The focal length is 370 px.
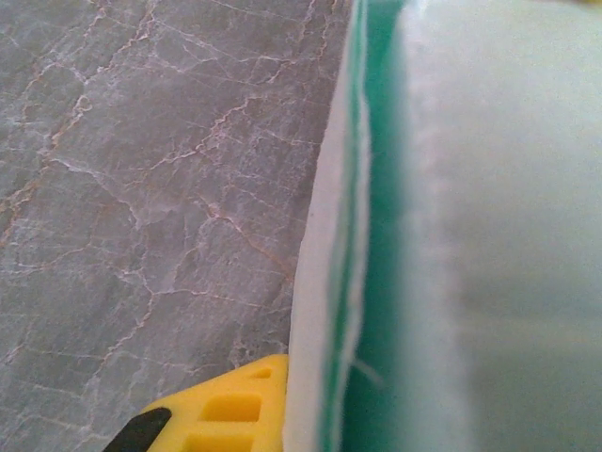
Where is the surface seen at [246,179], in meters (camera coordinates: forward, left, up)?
(0.133, 0.018, 0.017)

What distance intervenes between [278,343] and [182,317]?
1.21 inches

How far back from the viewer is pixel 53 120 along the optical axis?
0.427 feet

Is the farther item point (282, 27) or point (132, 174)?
point (282, 27)

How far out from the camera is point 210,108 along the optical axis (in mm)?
140

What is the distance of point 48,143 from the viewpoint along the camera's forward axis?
0.417ft

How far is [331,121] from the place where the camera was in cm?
14.4

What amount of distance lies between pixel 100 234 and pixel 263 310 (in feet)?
0.192

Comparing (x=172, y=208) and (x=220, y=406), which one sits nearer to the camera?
(x=220, y=406)

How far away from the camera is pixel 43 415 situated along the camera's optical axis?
101mm

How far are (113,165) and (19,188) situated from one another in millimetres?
30

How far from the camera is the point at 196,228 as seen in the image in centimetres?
12.4

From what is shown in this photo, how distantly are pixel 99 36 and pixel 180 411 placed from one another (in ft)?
0.479

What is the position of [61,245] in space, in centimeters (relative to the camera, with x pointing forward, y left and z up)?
(11.7, 7.5, -0.6)

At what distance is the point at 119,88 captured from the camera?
138 millimetres

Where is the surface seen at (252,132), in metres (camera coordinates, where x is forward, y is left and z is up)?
(0.140, 0.017, 0.036)

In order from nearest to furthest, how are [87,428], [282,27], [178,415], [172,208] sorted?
1. [178,415]
2. [87,428]
3. [172,208]
4. [282,27]

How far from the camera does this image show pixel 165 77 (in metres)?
0.142

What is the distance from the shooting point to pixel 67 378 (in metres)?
0.105

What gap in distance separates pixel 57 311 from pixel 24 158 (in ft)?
0.179

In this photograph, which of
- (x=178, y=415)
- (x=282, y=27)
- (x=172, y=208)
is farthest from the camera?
(x=282, y=27)

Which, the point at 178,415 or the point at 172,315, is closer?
the point at 178,415
